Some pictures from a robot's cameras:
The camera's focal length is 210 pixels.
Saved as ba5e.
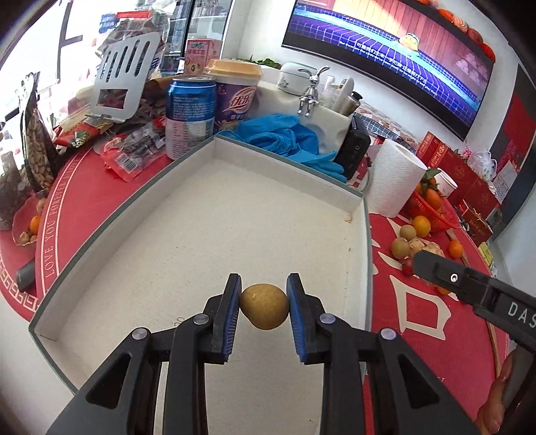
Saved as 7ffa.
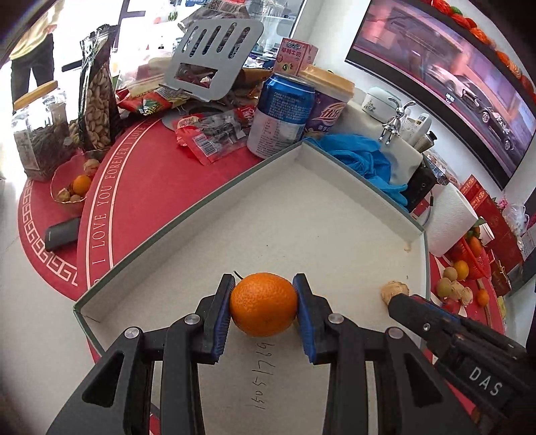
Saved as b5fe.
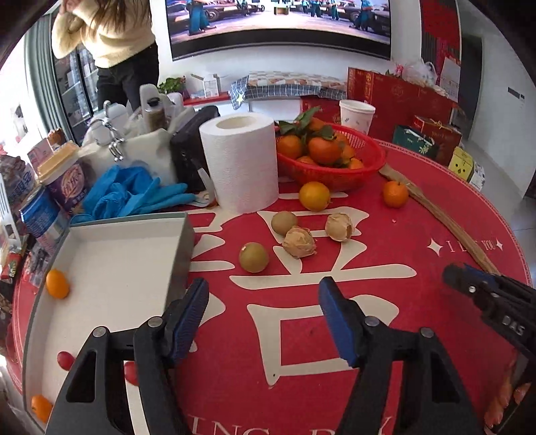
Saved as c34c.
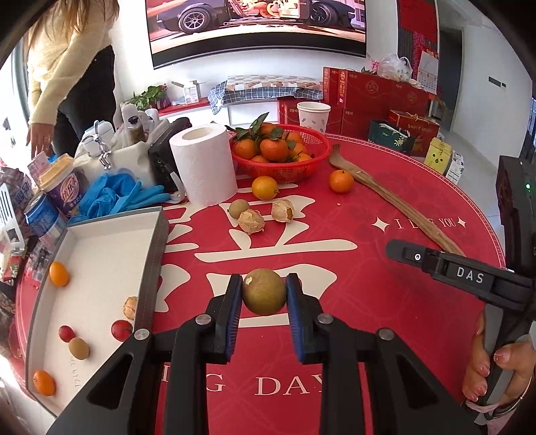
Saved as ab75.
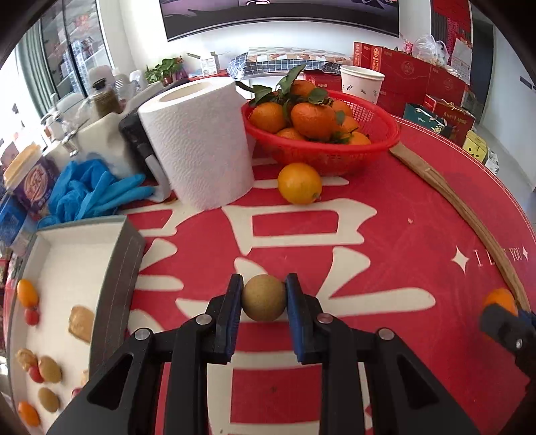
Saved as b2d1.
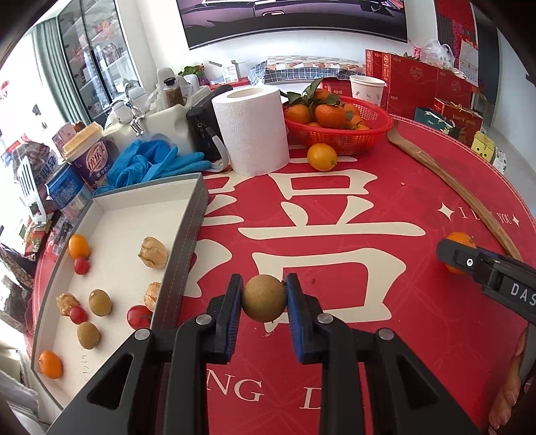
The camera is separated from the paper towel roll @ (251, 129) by 20.5 cm.
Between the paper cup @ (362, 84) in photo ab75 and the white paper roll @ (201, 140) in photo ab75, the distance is 25.7 cm.
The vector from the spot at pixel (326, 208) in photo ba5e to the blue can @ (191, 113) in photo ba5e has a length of 20.1 cm.
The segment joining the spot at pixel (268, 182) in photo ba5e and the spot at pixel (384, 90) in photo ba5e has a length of 184.2 cm.
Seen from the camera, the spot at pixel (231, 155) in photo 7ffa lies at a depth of 24.6 cm.
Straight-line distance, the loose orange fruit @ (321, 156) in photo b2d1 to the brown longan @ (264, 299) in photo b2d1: 17.7 cm.
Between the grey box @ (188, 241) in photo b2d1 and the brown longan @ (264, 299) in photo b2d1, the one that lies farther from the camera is the grey box.
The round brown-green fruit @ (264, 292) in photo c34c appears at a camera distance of 10.6 cm.
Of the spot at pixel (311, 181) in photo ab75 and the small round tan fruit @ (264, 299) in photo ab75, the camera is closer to the small round tan fruit @ (264, 299) in photo ab75.
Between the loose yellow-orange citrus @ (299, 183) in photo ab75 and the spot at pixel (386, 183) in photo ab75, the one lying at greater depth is the spot at pixel (386, 183) in photo ab75.
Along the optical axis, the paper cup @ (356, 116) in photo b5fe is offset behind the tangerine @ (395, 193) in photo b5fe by 8.7 cm.
